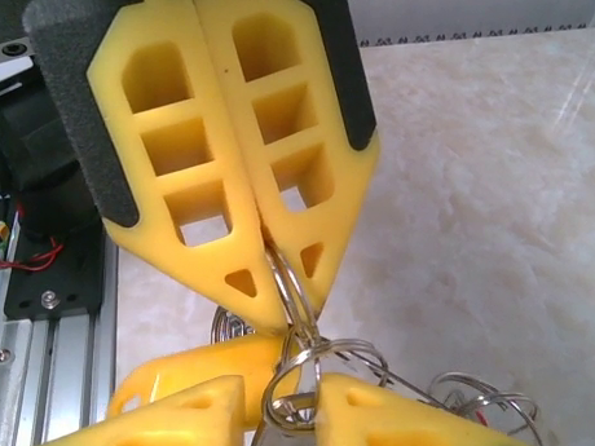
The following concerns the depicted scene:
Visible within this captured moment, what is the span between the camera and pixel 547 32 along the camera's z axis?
0.705 metres

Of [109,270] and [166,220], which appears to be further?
[109,270]

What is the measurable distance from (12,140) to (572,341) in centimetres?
42.1

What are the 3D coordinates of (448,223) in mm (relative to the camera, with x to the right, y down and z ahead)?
(134, 0, 461)

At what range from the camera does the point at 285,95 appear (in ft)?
0.299

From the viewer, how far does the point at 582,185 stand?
501mm

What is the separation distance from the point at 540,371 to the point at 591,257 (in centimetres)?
13.0

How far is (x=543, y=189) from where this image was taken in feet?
1.623

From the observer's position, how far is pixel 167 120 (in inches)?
3.31

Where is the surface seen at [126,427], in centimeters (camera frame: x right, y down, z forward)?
(-2.4, 2.9, 7.1)

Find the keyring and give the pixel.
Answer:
(303,361)

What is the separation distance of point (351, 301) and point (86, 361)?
0.200m

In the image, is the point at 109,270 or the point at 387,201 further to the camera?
the point at 387,201

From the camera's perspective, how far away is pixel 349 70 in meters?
0.094

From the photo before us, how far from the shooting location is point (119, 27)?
0.263ft

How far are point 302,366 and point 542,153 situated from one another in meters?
0.515

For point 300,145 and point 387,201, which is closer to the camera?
point 300,145

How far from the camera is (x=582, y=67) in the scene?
64.8cm
